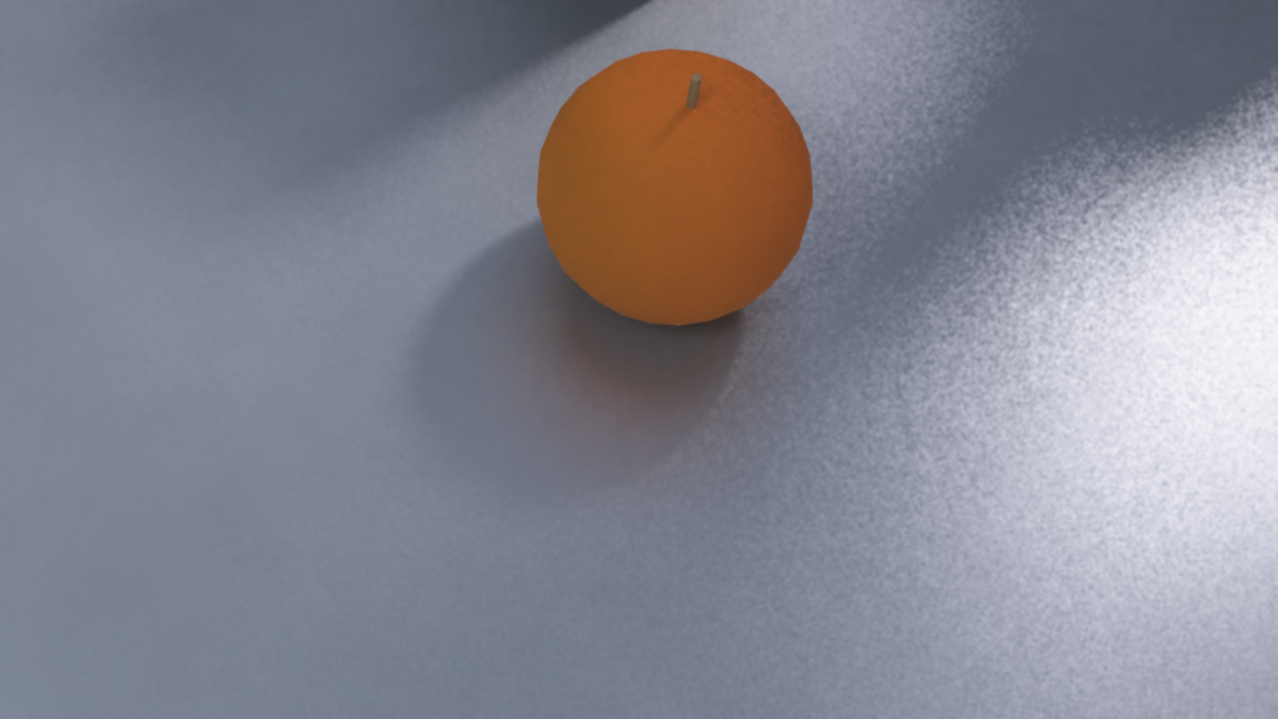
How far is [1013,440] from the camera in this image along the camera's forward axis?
1.629ft

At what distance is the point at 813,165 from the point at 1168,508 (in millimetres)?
134

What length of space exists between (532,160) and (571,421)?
0.083 m

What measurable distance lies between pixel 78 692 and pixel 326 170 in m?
0.157

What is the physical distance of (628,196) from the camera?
0.457 m

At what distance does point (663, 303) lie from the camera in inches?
18.54

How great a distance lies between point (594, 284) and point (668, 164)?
0.038 metres

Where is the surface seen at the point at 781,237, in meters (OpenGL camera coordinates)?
(0.034, 0.030, -0.469)

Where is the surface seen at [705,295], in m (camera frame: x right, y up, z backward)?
(0.016, 0.016, -0.469)

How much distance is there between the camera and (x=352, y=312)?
1.628 ft

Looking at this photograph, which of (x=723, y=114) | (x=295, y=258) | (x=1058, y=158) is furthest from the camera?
(x=1058, y=158)

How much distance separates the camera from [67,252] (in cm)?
49.7

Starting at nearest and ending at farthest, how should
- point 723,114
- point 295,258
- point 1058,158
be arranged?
point 723,114 < point 295,258 < point 1058,158

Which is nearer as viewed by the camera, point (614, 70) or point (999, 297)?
point (614, 70)

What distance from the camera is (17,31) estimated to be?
21.02 inches

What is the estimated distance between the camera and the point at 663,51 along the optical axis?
1.579 ft

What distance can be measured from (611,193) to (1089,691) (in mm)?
163

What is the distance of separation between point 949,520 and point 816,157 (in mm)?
116

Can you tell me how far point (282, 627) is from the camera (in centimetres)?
44.8

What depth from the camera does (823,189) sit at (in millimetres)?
534

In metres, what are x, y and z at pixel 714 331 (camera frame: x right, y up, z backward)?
(0.020, 0.007, -0.505)

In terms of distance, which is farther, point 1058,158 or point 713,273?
point 1058,158
